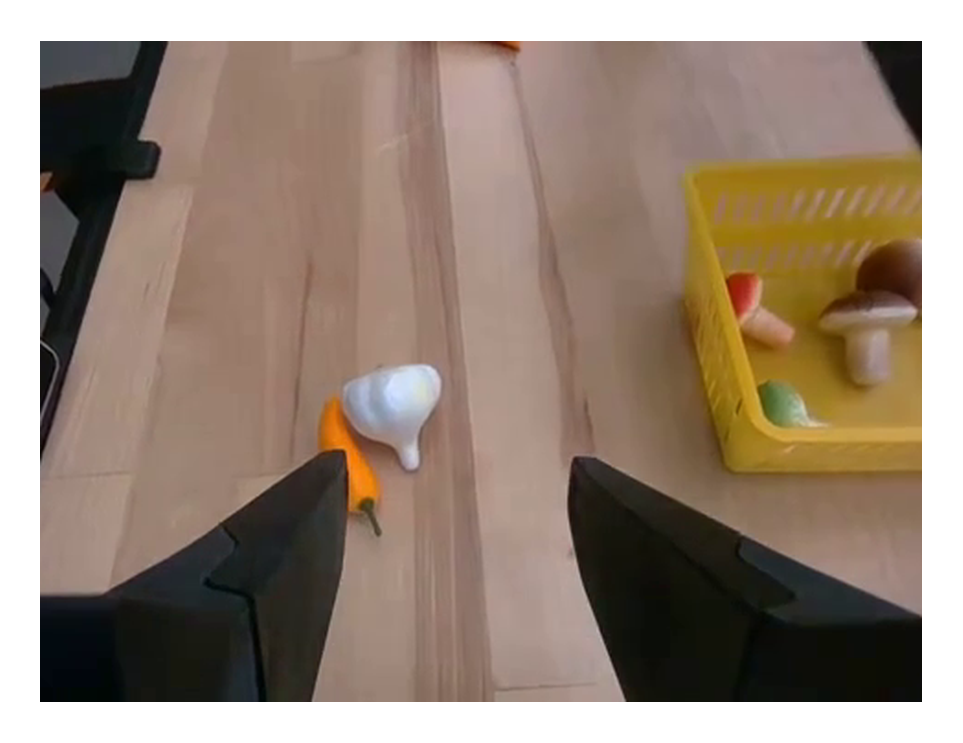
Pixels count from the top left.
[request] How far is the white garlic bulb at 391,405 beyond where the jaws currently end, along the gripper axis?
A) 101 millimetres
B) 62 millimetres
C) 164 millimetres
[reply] A
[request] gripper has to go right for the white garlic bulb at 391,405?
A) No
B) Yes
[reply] A
